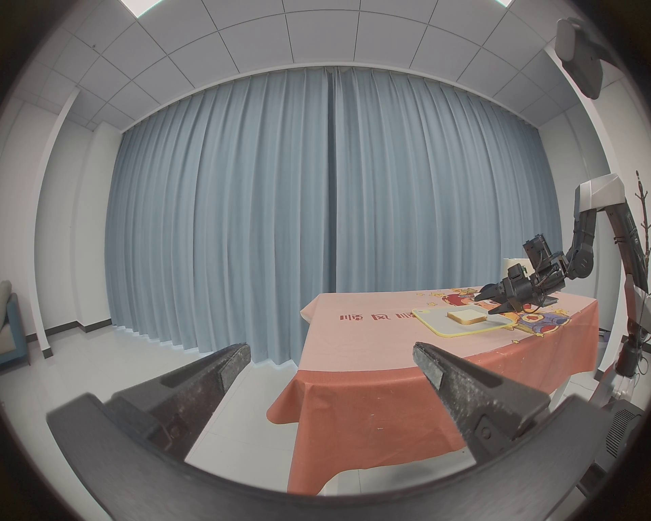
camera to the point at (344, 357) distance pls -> 289 millimeters.
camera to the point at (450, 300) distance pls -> 574 millimeters.
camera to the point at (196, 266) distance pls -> 1289 millimeters.
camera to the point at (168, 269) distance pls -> 1278 millimeters.
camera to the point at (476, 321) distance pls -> 352 millimeters.
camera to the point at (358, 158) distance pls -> 1218 millimeters.
